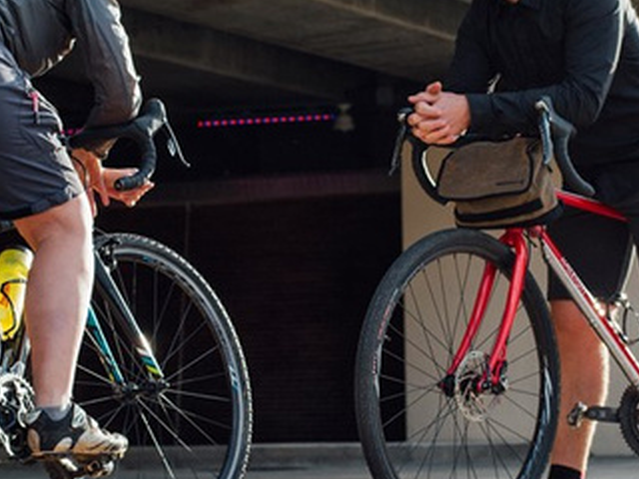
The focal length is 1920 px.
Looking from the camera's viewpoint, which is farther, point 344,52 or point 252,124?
point 252,124

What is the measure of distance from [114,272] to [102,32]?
0.80 metres

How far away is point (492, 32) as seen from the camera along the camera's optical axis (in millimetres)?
5554

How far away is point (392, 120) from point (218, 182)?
2.73m

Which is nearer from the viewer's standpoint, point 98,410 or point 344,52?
point 98,410

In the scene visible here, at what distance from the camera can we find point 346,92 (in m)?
22.8

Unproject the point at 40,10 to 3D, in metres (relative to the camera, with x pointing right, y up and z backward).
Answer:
(-0.65, 0.53, -4.46)

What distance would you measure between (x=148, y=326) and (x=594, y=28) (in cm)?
146

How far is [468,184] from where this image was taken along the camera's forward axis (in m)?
5.24

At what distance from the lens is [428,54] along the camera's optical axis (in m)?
20.1

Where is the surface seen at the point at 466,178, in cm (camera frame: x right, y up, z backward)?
(40, 17, -526)

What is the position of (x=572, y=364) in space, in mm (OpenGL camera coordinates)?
(726, -359, -5539)

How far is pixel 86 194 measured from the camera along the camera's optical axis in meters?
4.59

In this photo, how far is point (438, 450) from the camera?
6.39 m

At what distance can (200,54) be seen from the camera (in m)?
19.3

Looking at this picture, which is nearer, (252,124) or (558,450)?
(558,450)

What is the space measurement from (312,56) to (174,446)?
52.9 ft

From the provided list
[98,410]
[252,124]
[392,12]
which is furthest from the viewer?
[252,124]

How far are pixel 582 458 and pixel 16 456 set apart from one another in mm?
1930

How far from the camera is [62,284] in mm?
4360

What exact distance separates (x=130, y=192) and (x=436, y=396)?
1.60 metres

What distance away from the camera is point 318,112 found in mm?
23802

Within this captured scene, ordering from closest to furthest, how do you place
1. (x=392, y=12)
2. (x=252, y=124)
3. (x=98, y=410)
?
(x=98, y=410)
(x=392, y=12)
(x=252, y=124)
